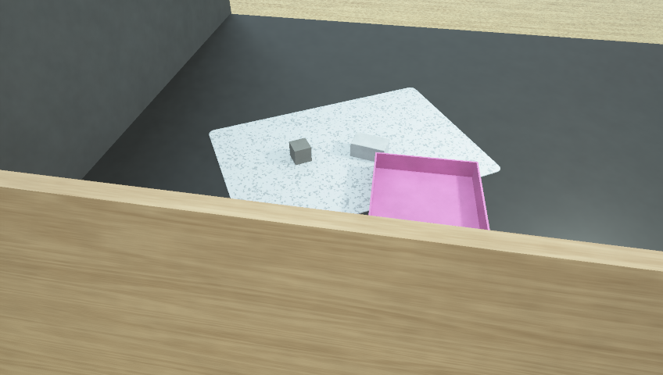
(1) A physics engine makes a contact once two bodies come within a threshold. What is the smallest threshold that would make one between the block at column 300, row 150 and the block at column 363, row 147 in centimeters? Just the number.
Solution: 9
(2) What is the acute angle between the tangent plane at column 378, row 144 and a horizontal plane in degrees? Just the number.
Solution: 1
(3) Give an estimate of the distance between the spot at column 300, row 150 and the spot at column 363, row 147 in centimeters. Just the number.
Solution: 14
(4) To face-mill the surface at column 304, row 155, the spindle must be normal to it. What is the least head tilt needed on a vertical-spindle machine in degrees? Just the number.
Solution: 90
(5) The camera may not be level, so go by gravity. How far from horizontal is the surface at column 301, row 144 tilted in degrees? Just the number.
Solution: 1
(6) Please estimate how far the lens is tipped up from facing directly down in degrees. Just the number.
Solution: 47
